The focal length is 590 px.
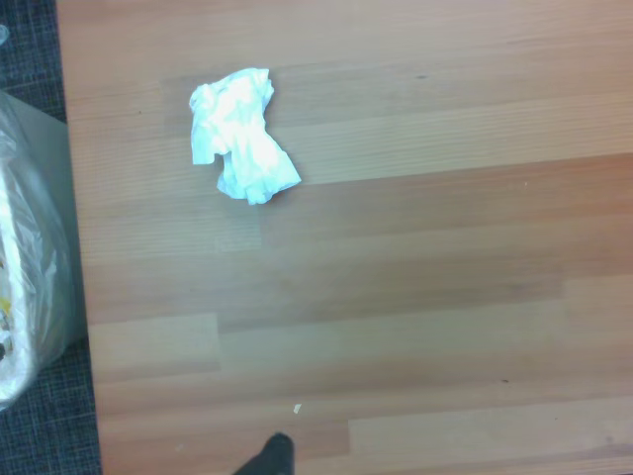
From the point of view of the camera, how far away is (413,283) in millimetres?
403

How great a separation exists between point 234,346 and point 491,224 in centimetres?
19.2

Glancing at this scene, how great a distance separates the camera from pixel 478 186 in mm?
400

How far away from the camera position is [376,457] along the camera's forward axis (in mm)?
407

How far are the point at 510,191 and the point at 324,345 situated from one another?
0.163 meters

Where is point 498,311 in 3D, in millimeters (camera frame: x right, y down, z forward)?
(118, 48, 403)

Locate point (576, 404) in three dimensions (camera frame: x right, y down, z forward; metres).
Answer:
(0.170, 0.111, 0.405)

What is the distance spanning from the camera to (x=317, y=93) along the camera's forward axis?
0.398 meters

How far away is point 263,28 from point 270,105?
0.167 feet

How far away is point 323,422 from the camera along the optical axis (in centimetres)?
40.6

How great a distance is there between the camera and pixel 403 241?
1.318ft

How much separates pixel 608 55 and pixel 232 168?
261 mm

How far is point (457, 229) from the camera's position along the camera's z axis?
0.401 m

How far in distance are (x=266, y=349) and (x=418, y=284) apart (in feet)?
0.370

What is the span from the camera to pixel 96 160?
0.399 meters

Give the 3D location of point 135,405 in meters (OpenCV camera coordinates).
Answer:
(-0.129, 0.112, 0.406)

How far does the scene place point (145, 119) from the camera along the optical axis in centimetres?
39.9

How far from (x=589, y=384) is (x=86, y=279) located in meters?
0.348
